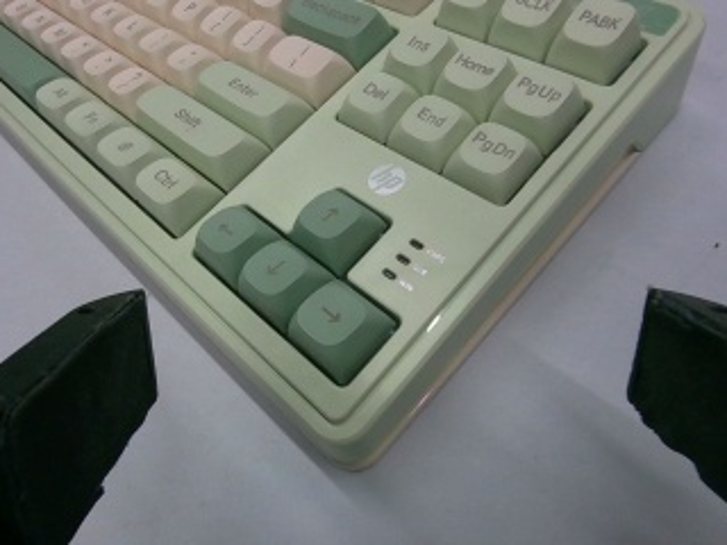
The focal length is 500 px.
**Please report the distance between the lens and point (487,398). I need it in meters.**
0.120 m

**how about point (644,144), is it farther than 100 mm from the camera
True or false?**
true

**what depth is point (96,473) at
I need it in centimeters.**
7.1 cm

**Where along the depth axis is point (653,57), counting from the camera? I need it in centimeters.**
13.3 cm

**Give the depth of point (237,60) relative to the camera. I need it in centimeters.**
16.2 cm

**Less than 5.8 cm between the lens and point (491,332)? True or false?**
false

